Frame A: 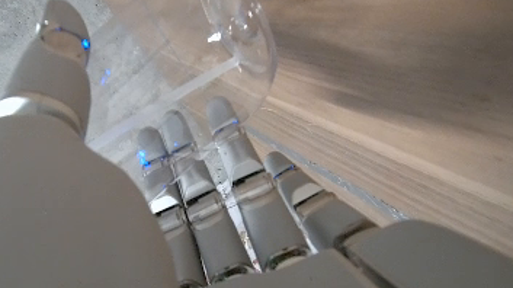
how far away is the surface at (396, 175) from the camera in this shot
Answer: about 0.242 m
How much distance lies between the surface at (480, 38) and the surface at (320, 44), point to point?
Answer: about 0.078 m
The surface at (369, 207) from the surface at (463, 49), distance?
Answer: about 0.194 m
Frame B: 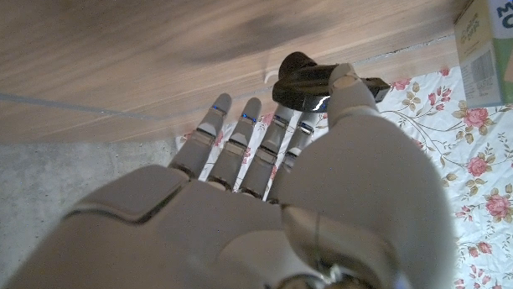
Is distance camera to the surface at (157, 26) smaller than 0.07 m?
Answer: no
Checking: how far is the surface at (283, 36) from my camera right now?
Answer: about 0.178 m
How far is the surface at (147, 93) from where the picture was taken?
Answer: about 0.246 m
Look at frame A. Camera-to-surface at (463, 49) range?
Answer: about 0.143 m
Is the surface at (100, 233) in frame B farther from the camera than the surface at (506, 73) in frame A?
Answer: no
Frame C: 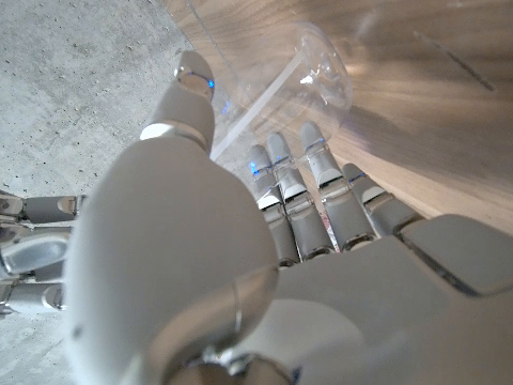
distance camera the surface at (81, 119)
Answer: about 0.556 m
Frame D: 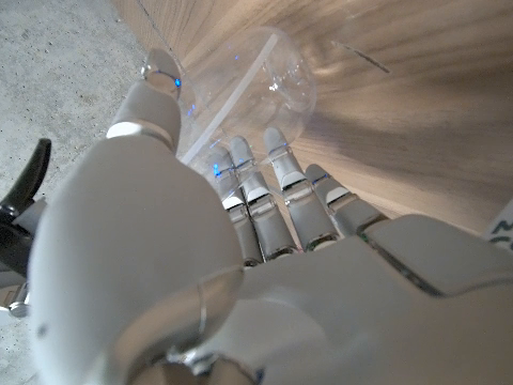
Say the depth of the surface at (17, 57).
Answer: about 0.474 m
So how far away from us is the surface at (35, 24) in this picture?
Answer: about 0.477 m
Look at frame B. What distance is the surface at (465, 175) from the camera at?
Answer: about 0.492 m
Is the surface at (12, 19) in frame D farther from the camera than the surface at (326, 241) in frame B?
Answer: yes
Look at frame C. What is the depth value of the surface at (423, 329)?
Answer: about 0.049 m
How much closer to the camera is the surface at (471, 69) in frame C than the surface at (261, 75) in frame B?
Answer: 0.173 m
